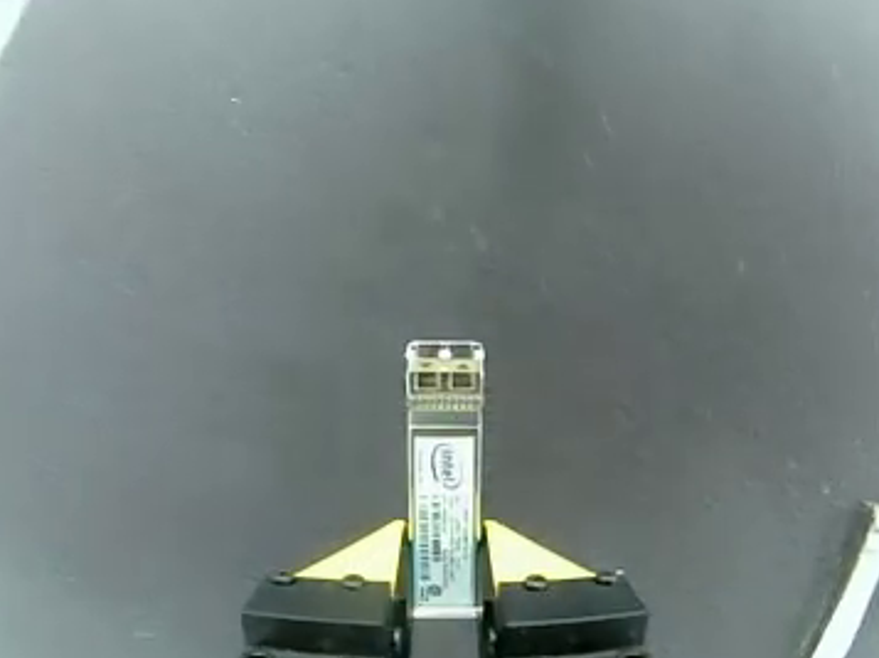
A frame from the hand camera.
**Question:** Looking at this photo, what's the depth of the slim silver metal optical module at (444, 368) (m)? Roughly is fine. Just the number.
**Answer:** 0.10

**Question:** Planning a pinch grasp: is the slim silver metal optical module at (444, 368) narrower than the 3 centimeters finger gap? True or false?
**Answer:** true

